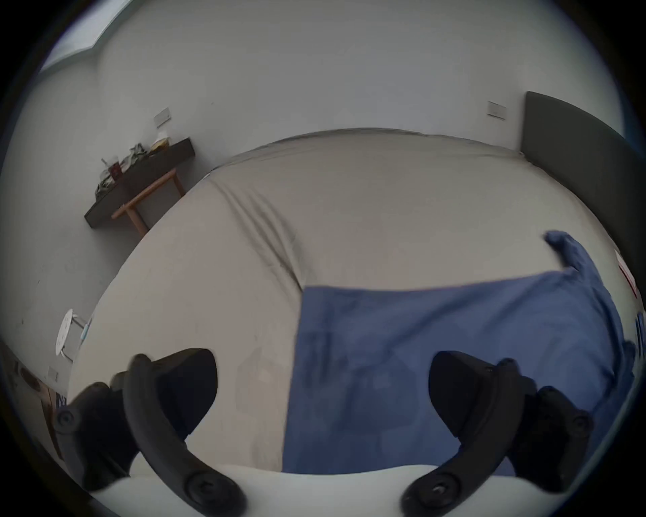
Guess how far the spot at x=232, y=276 is from the lens. Give it in m.

About 0.263 m

What's the camera's distance to the spot at x=374, y=199 in m?

About 0.356 m

What distance separates the spot at x=361, y=174 from the spot at x=190, y=286 in m?

About 0.450 m

If you stretched a string from the spot at x=240, y=357 straight to the spot at x=232, y=276, how long would it be in m?

About 0.126 m

Need the closer of the spot at x=190, y=286 and the spot at x=350, y=192 to the camera.

The spot at x=190, y=286

Out of the spot at x=361, y=174 and the spot at x=314, y=294, which one is the farther away?

The spot at x=361, y=174

Is the spot at x=240, y=357 more distant from the camera than 0.07 m?

Yep

